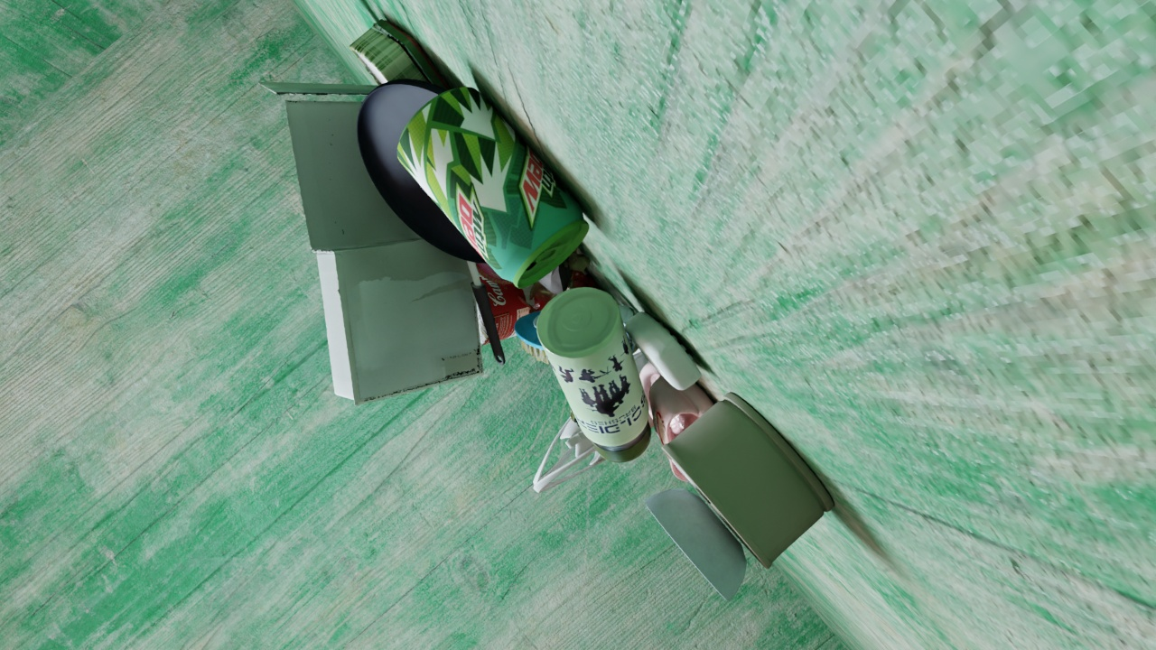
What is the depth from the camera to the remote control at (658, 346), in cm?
74.3
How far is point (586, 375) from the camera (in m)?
0.772
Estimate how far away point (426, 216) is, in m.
0.832
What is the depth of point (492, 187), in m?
0.598
